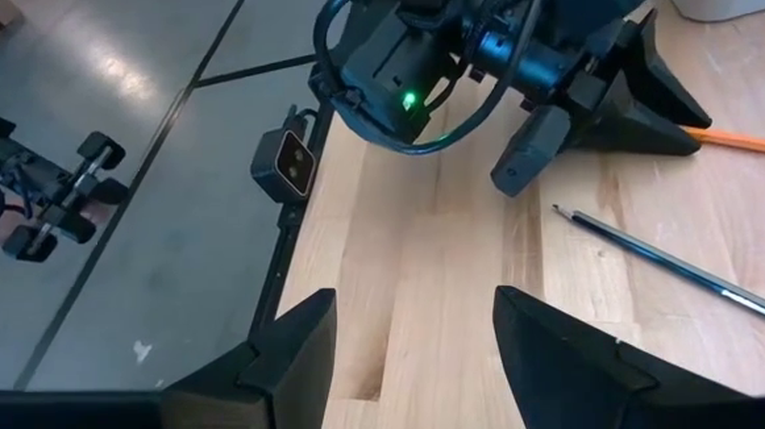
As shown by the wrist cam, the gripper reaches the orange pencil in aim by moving up.
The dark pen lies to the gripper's right.
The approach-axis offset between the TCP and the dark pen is 4.8 inches.
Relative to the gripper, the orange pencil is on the right.
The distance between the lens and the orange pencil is 9.7 inches.
